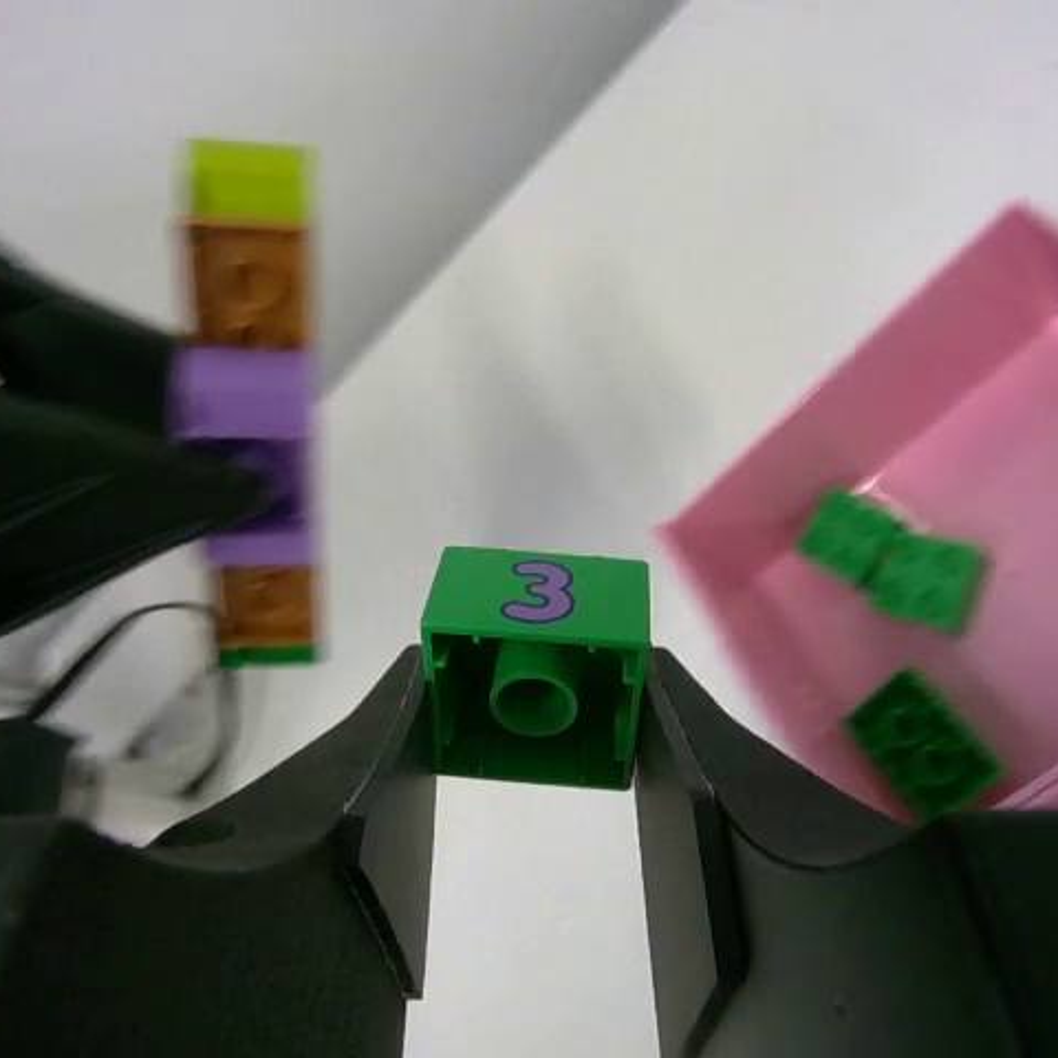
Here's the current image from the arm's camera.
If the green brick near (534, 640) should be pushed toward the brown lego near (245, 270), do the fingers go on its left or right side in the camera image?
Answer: Right
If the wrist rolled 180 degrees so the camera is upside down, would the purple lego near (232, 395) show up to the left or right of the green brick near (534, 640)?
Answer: Right
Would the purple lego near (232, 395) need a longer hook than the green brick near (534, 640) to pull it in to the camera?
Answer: Yes
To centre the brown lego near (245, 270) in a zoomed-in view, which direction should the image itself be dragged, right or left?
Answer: Right
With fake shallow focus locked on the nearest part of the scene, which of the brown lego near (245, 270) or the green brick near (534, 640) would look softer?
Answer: The brown lego
